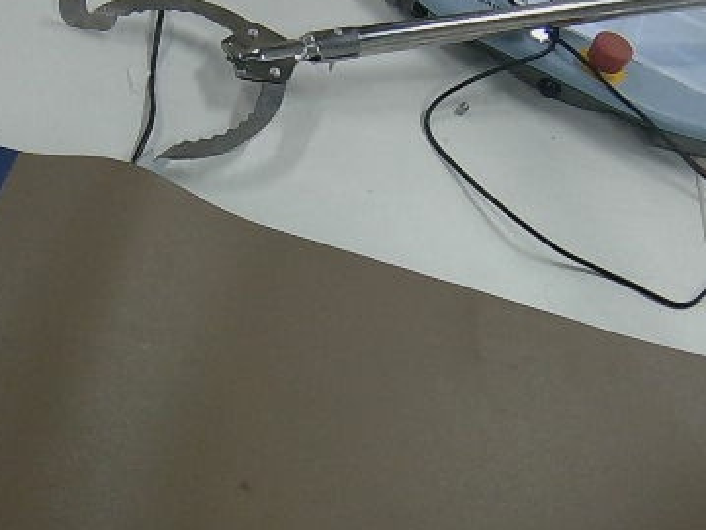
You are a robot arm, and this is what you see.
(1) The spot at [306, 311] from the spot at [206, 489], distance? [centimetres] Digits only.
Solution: 8.7
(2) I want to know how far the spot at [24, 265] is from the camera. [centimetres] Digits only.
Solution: 32.9
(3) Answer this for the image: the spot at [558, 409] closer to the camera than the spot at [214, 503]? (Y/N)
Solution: N
